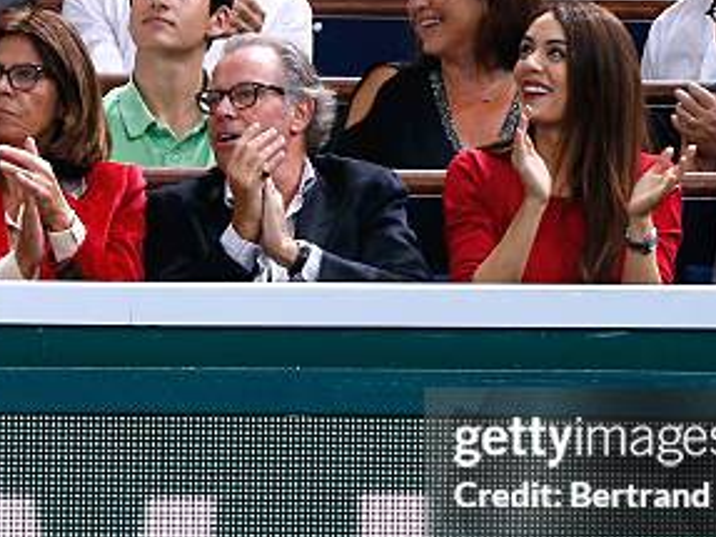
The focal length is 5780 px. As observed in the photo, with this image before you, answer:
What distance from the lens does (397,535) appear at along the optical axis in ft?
20.7

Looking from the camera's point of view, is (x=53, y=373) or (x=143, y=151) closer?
(x=53, y=373)

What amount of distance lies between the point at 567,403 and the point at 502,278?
398 cm

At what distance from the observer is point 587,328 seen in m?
6.22

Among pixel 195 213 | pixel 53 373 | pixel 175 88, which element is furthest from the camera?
pixel 175 88

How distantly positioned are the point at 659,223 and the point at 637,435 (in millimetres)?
4524

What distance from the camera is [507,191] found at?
35.6ft

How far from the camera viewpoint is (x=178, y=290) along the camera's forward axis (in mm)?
6209

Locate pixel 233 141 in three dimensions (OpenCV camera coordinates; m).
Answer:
(-0.24, -0.24, 10.97)

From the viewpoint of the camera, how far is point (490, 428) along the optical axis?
630cm

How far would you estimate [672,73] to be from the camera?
14.4 meters

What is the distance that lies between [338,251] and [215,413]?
4524 mm

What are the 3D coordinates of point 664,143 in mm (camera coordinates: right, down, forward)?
(684, -278, 12901)

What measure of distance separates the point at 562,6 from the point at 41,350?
5016mm

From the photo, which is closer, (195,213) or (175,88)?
(195,213)

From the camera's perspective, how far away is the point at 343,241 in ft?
35.5

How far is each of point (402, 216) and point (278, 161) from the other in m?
0.28

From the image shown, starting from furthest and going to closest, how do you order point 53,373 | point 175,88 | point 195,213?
point 175,88 → point 195,213 → point 53,373

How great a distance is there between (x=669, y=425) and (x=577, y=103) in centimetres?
463

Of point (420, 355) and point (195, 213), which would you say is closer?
point (420, 355)

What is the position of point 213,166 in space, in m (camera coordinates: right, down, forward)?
(-0.29, -0.20, 11.43)

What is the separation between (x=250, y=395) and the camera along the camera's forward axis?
6.28 meters

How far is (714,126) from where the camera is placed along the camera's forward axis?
12449 millimetres
